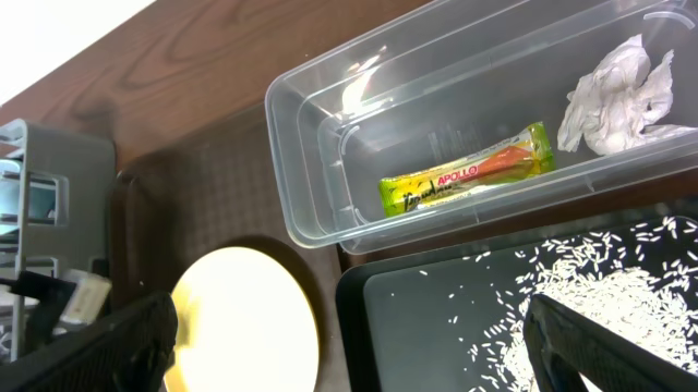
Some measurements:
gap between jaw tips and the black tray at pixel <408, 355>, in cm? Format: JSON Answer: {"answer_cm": 22.7}
